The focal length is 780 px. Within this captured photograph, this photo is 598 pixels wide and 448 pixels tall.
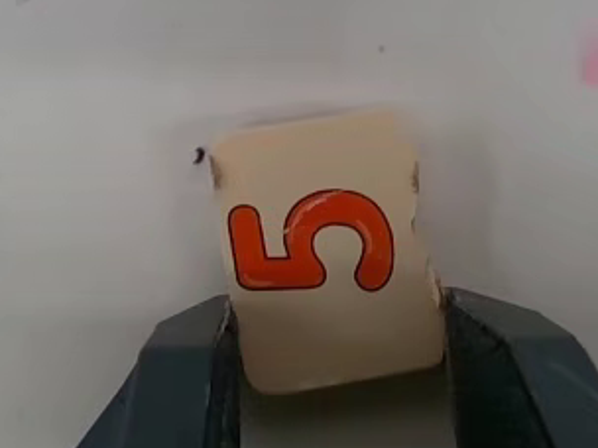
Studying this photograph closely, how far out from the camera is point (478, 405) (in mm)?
85

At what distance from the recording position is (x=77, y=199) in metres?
0.12

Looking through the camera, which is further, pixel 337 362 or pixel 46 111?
pixel 46 111

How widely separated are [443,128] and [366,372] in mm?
43

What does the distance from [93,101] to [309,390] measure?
0.185 feet

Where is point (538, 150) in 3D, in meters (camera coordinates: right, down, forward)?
(0.036, -0.011, 0.119)

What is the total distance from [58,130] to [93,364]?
38 millimetres

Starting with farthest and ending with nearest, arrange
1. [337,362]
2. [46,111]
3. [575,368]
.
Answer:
[46,111] > [337,362] > [575,368]

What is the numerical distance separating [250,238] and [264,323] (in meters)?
0.01

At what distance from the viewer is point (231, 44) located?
4.91 inches

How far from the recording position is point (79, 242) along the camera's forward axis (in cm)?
11.4

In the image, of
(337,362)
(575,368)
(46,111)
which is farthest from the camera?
(46,111)

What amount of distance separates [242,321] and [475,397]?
0.096ft

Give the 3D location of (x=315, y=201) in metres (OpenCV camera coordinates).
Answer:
(0.002, -0.003, 0.100)

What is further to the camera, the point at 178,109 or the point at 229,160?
the point at 178,109

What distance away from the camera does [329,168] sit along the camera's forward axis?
0.10m

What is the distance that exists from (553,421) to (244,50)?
79 millimetres

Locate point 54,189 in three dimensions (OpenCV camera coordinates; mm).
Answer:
(-37, -5, 116)

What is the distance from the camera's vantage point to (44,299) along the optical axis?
0.11m

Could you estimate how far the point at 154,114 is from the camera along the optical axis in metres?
0.12

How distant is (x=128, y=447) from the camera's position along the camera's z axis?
0.218 ft

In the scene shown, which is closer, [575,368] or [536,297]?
[575,368]

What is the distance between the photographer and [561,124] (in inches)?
4.73
